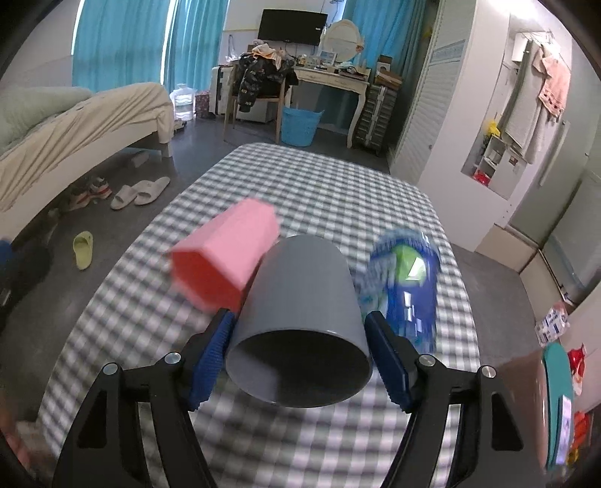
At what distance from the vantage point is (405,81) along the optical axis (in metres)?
1.696

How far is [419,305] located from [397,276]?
0.086ft

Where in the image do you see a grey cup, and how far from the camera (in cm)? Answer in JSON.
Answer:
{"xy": [301, 319], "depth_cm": 8.8}

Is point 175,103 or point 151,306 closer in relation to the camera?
point 151,306

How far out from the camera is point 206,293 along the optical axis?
0.516ft

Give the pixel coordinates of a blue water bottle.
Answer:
(408, 285)

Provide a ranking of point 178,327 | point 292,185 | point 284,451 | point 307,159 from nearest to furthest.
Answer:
1. point 284,451
2. point 178,327
3. point 292,185
4. point 307,159

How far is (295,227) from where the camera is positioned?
26.9 cm

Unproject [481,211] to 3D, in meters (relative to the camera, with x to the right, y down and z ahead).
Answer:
(1.069, -0.241, 1.041)

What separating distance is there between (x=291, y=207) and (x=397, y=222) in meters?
0.155

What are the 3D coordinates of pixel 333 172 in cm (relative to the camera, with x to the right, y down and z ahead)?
(5.9, -14.3, 39.0)

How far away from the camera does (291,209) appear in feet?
0.958

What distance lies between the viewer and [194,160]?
4.666ft

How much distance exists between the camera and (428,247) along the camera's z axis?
6.91 inches

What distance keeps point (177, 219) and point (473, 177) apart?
133.6 centimetres

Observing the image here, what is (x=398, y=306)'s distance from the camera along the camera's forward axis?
13.7cm

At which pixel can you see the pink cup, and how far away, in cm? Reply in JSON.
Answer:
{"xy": [229, 252], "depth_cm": 14.1}

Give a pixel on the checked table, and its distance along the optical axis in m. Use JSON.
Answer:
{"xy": [338, 188], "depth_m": 0.352}

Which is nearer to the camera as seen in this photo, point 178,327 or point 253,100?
point 178,327

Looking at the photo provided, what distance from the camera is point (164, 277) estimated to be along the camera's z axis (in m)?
0.189

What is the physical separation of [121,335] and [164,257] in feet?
0.297
